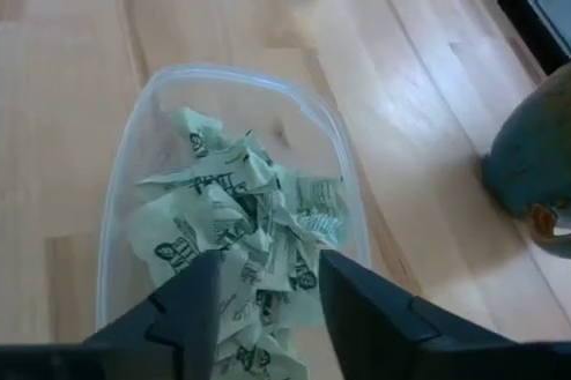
> Suppose the photo is turned upside down. Does the mug at column 557, row 151 end up nearer the bottom than the heaped sachets at column 239, row 236?
Yes.
> On the horizontal interval spanning the centers of the heaped sachets at column 239, row 236 and the mug at column 557, row 151, which end, left or right, is the heaped sachets at column 239, row 236 at?
Left.
> Reading the objects left to right like words in a sentence, does the heaped sachets at column 239, row 236 come before or after the mug at column 557, row 151?
Before.
> If the tub at column 124, row 173 were pushed directly away from the centre of the photo, which way would it move in the image, right or left?
Left.
